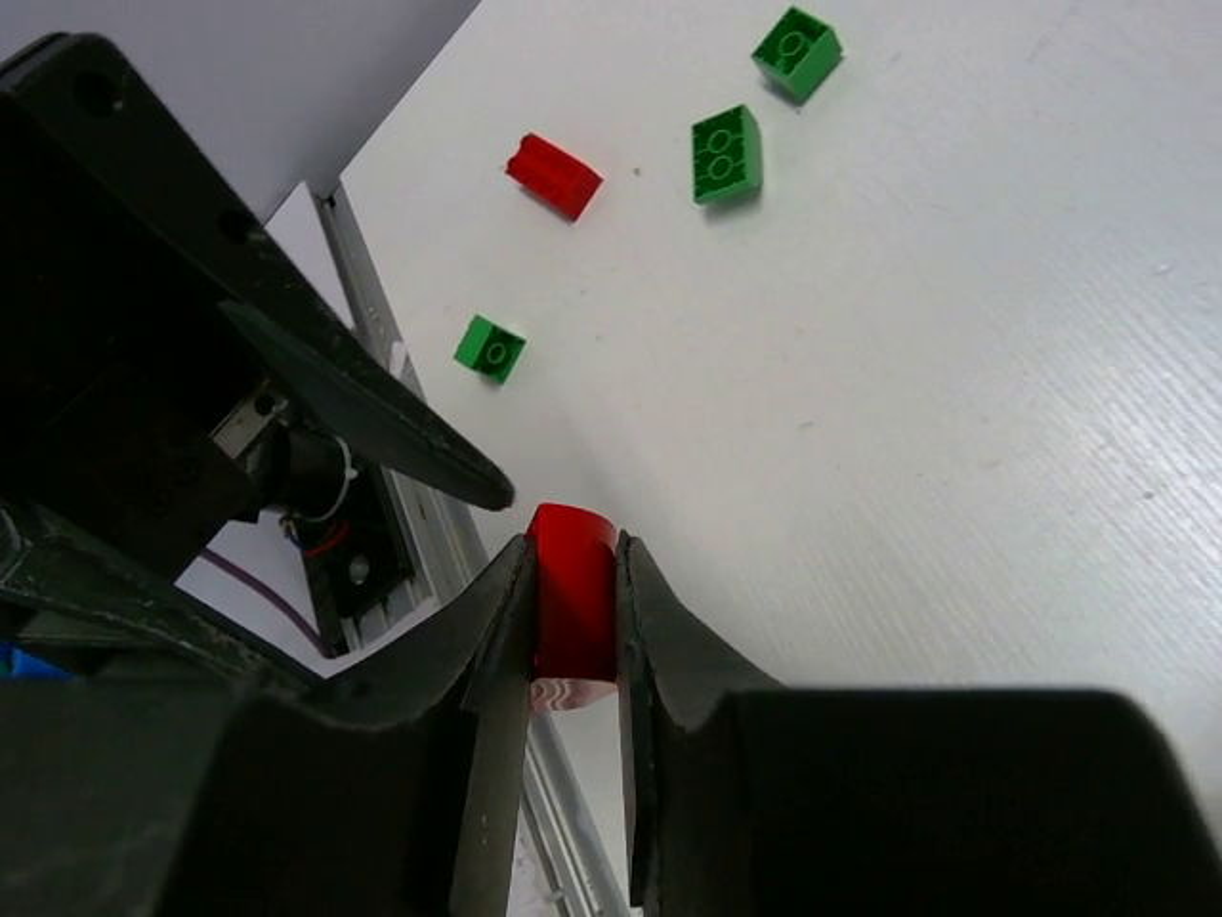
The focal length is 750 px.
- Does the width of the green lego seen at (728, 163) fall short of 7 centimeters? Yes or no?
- Yes.
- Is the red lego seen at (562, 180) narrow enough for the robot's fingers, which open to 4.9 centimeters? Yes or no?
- Yes.
